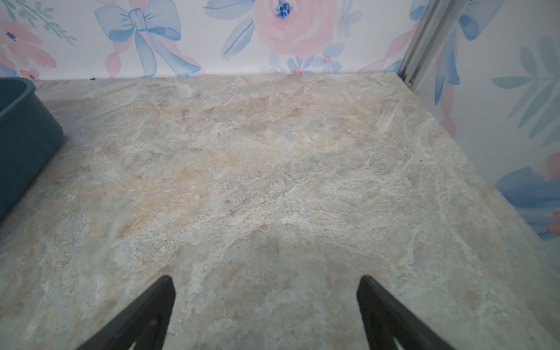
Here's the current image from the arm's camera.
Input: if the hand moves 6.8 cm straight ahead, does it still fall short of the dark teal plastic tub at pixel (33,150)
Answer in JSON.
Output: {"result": true}
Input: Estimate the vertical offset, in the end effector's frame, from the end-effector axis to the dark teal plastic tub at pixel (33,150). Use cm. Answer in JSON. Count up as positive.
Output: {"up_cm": 1.4}
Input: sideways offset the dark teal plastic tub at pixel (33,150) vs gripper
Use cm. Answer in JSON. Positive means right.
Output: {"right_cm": -26.0}
